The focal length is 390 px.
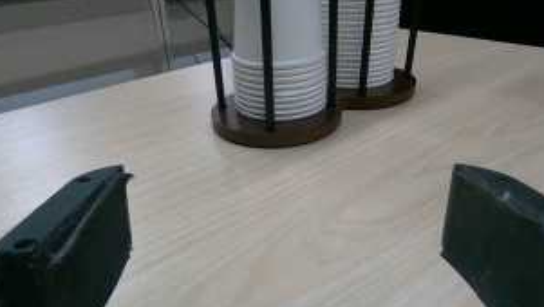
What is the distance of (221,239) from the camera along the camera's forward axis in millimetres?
201

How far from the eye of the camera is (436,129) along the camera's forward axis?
0.305 meters

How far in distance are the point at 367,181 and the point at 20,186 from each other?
0.226m

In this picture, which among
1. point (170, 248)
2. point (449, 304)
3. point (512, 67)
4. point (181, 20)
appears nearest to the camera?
point (449, 304)

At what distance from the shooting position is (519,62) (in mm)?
445

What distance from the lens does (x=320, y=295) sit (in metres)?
0.168

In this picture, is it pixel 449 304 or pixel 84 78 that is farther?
pixel 84 78

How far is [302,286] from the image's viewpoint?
172 mm

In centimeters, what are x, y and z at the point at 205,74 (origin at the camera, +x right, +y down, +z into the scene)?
(-7.8, -9.2, 45.6)

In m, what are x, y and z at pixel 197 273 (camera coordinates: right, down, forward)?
(-0.035, 0.056, 0.181)

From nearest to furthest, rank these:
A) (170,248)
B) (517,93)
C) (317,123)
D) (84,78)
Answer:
(170,248)
(317,123)
(517,93)
(84,78)

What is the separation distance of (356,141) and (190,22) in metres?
1.587

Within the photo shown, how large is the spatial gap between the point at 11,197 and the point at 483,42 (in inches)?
22.12

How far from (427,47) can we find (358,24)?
23.3 cm

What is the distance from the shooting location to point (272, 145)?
0.284 meters

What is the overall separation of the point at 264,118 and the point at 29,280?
9.65 inches

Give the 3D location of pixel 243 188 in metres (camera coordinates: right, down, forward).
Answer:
(-0.018, 0.022, 0.242)

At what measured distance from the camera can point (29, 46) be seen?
138.1 cm

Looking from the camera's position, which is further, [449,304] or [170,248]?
[170,248]

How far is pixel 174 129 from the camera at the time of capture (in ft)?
1.066

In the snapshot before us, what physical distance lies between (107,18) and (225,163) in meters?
1.478

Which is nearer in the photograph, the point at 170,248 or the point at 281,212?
the point at 170,248

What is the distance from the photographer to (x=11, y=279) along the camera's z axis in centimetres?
6.0
